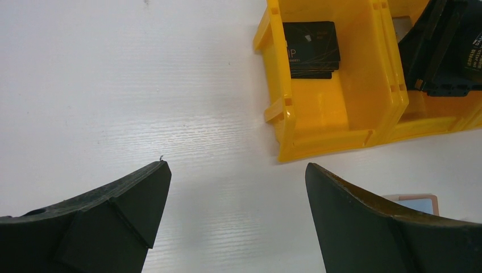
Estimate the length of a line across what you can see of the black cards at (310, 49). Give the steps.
Actual span ≈ 7.0 cm
Edge pixels: (310, 22), (312, 78)
Apparent span = √((312 - 310)² + (78 - 22)²) = 56 px
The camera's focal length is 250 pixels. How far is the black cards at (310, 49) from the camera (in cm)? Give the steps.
Distance from the camera = focal length · actual span / apparent span = 250 · 7.0 / 56 = 31.2 cm
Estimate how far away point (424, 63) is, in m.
0.24
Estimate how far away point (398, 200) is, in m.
0.32
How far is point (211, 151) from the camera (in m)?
0.28
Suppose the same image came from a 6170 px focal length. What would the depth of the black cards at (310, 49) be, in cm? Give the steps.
Distance from the camera = focal length · actual span / apparent span = 6170 · 7.0 / 56 = 771.2 cm
